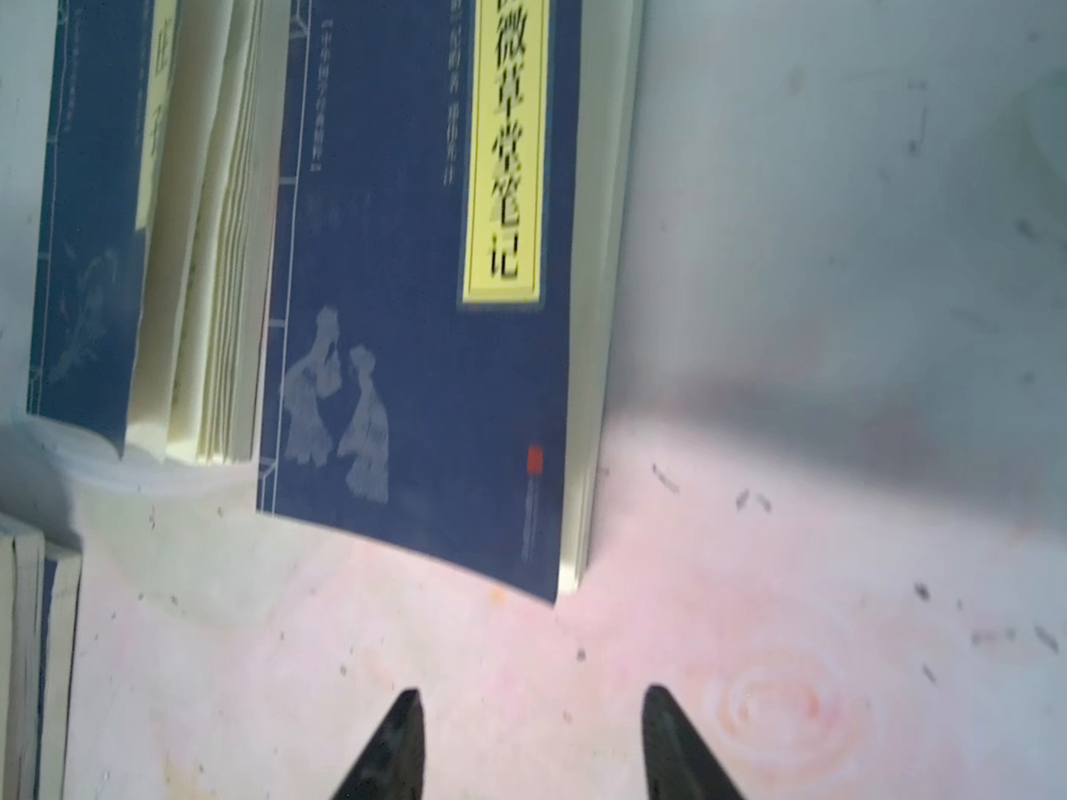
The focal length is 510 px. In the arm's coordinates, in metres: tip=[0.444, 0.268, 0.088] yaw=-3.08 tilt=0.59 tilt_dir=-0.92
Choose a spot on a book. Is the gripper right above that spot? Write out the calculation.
Book: pixel (388, 313)
Spot straight below the gripper: (606, 586)
Gap right in the picture: about -0.071 m
Gap up in the picture: about 0.082 m
Picture right, in the arm's axes = (cos(yaw), sin(yaw)) = (cos(-3.08), sin(-3.08)) = (-0.998, -0.062)
Picture up, in the arm's axes = (-sin(yaw), cos(yaw)) = (0.062, -0.998)
Move = gap right * picture right + gap up * picture up = -0.071 * (-0.998, -0.062) + 0.082 * (0.062, -0.998) = (0.076, -0.077) m
Goal = tip + move = (0.444, 0.268) + (0.076, -0.077) = (0.520, 0.191) m
Distance to move = sqrt(0.076^2 + (-0.077)^2) = 0.108 m
Lined up (within 0.02 m)? 0.108 >= 0.02, so no
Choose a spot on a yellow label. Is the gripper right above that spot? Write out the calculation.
Yellow label: pixel (500, 256)
Spot straight below the gripper: (606, 586)
Gap right in the picture: about -0.029 m
Gap up in the picture: about 0.095 m
Picture right, in the arm's axes = (cos(yaw), sin(yaw)) = (cos(-3.08), sin(-3.08)) = (-0.998, -0.062)
Picture up, in the arm's axes = (-sin(yaw), cos(yaw)) = (0.062, -0.998)
Move = gap right * picture right + gap up * picture up = -0.029 * (-0.998, -0.062) + 0.095 * (0.062, -0.998) = (0.035, -0.093) m
Goal = tip + move = (0.444, 0.268) + (0.035, -0.093) = (0.479, 0.175) m
Distance to move = sqrt(0.035^2 + (-0.093)^2) = 0.099 m
Lined up (within 0.02 m)? 0.099 >= 0.02, so no
